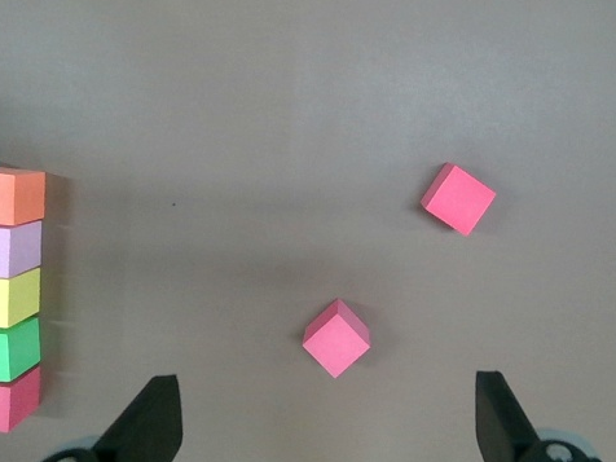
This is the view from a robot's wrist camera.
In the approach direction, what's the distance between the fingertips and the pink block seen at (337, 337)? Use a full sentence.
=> The forward distance from the fingertips along the gripper's axis to the pink block seen at (337, 337) is 422 mm.
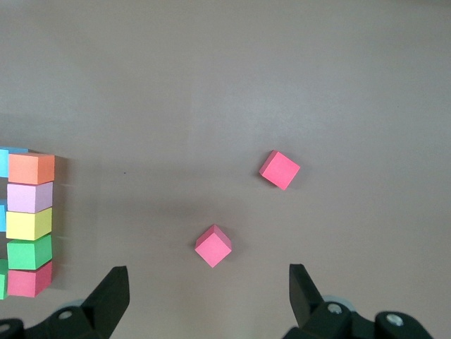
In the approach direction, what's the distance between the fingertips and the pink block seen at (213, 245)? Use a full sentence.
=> The forward distance from the fingertips along the gripper's axis to the pink block seen at (213, 245) is 422 mm.
